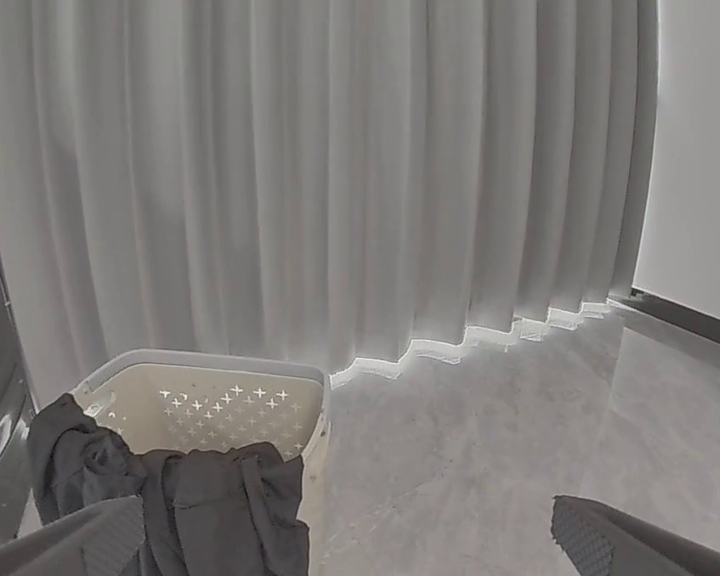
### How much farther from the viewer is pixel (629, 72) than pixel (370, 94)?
roughly 37.1 cm

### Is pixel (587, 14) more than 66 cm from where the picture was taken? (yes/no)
yes

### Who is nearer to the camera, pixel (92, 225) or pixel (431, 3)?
pixel (92, 225)

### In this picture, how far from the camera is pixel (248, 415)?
roughly 72.1 cm

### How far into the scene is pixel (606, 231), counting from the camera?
roughly 166.6 cm

